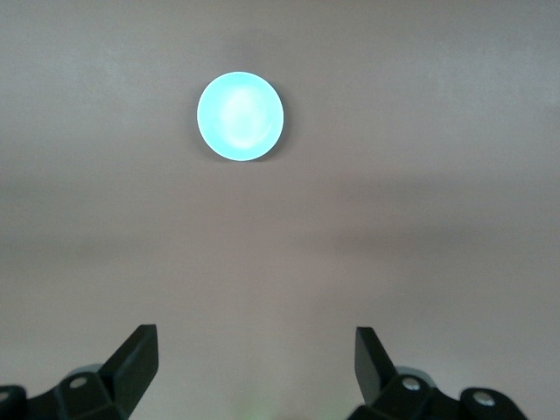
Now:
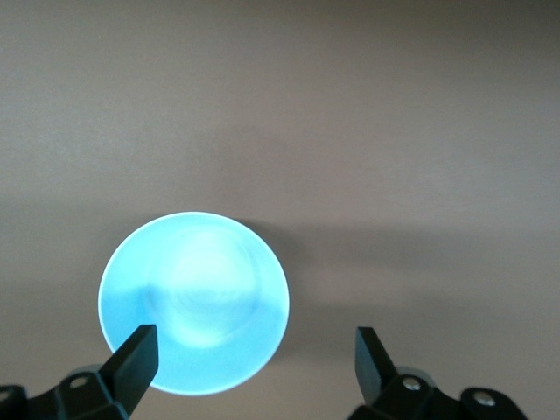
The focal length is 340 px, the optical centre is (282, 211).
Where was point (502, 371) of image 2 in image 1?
[402, 156]
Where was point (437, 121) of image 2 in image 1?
[358, 15]
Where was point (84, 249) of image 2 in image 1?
[180, 104]
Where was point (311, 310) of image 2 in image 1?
[297, 127]
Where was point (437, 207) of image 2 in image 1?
[361, 66]
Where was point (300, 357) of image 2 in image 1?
[293, 153]
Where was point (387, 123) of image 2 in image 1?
[330, 19]
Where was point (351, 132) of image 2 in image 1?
[311, 27]
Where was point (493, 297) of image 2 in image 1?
[396, 115]
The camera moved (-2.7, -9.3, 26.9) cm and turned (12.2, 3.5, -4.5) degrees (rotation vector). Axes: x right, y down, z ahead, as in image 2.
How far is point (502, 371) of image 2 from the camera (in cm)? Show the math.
Same point in image 1: (402, 156)
Lens distortion: small
Corrected for the turn = (402, 156) rotated by (-12.2, -3.5, 4.5) degrees = (379, 238)
Shift in y = 238 - 371 = -133 px
Pixels from centre = 238 - 211 = 27 px
Depth = (focal length * move down - pixels from centre * move ahead) / shift = (340 * (-9.3) - 27 * 26.9) / (-133) = (-3162 - 726.3) / (-133) = -3888.3 / (-133) = 29.2 cm
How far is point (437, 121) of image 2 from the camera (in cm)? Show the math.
Same point in image 1: (358, 15)
Lens distortion: small
Corrected for the turn = (358, 15) rotated by (-12.2, -3.5, 4.5) degrees = (342, 109)
Shift in x = 342 - 437 = -95 px
Pixels from centre = 342 - 282 = 60 px
Depth = (focal length * move right - pixels from centre * move ahead) / shift = (340 * (-2.7) - 60 * 26.9) / (-95) = (-918 - 1614) / (-95) = -2532 / (-95) = 26.7 cm
